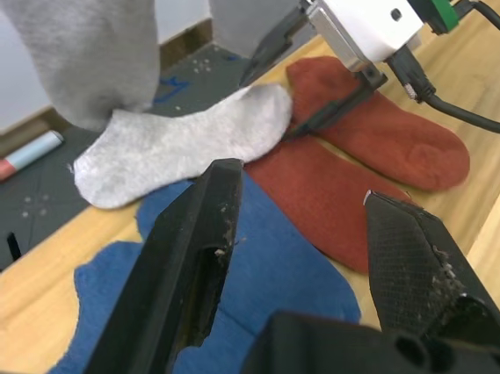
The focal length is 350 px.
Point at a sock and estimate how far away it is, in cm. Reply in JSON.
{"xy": [145, 152], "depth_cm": 25.8}
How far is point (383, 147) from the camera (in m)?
0.282
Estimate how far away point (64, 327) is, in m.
0.202
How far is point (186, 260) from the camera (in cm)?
5.8
